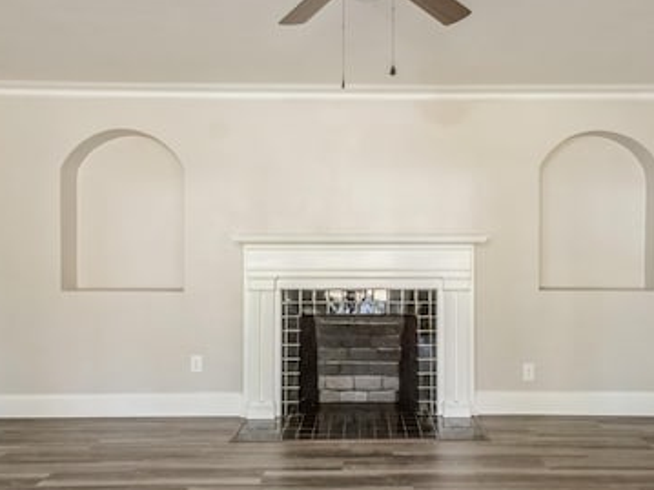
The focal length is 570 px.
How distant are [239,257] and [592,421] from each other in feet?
9.28

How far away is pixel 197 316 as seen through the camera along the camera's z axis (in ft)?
14.0

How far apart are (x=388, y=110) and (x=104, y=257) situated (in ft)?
8.29

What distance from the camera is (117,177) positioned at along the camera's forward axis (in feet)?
15.1

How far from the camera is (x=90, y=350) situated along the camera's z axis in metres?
4.31

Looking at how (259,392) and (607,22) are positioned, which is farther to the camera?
(259,392)

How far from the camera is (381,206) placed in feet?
13.8

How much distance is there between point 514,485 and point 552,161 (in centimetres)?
254

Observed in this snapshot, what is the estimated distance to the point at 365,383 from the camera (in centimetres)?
446

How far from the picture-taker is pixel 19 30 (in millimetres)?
3131

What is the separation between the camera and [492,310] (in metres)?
4.18

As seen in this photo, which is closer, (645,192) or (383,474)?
(383,474)

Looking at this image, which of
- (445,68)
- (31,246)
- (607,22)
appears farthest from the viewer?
(31,246)

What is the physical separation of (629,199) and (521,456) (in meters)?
2.26

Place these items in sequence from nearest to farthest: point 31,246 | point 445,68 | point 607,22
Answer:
point 607,22 < point 445,68 < point 31,246

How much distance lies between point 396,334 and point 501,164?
1515 millimetres

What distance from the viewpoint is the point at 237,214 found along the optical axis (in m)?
4.26

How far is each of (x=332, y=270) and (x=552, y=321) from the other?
169 cm

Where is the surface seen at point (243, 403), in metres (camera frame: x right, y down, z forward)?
(-0.61, 1.17, 4.23)

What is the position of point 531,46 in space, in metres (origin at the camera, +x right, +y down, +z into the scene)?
(1.19, -1.15, 3.21)

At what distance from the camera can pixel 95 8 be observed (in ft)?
9.18

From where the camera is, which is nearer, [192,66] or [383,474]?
[383,474]

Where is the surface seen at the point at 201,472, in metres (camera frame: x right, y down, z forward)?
(-0.70, 1.28, 3.26)
